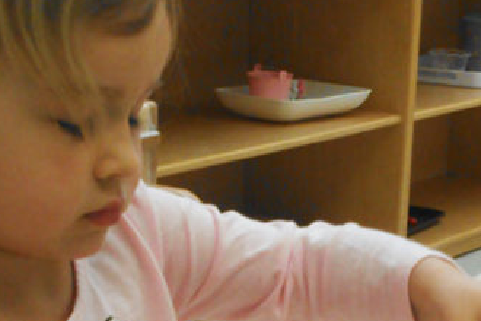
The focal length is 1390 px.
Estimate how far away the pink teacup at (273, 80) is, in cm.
343.0
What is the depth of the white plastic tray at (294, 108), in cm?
340.2
